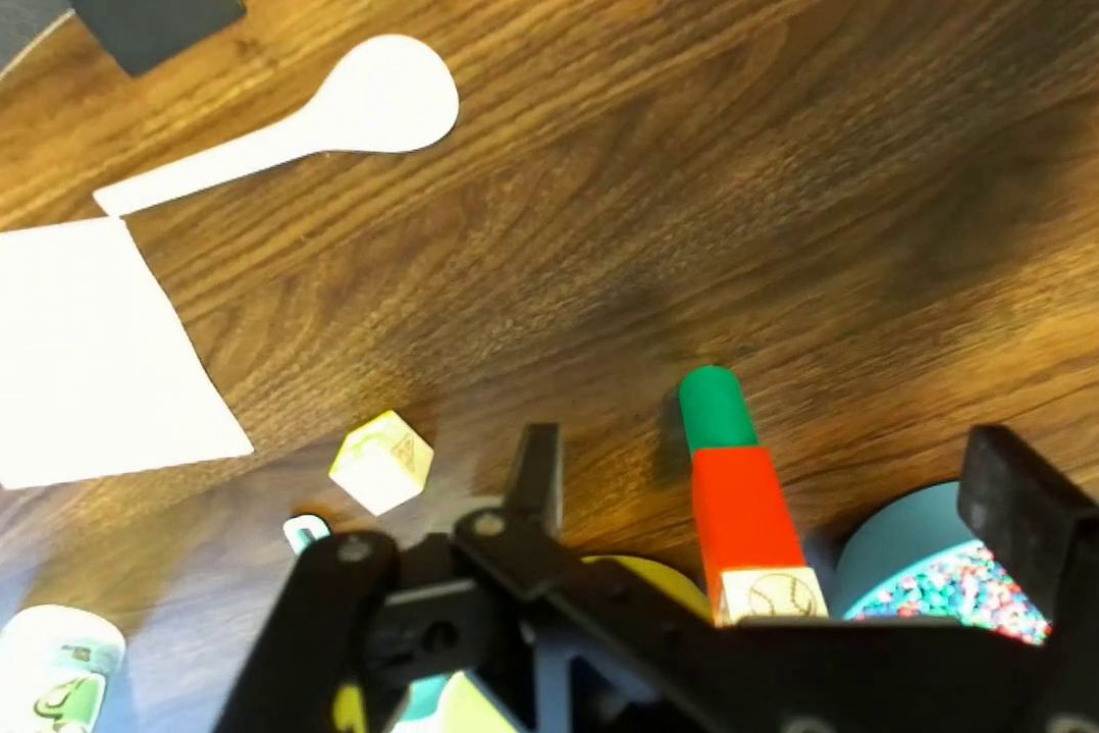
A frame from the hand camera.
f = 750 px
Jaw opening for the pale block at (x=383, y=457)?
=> 4.2 centimeters
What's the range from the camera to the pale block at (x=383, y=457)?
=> 33.1 centimeters
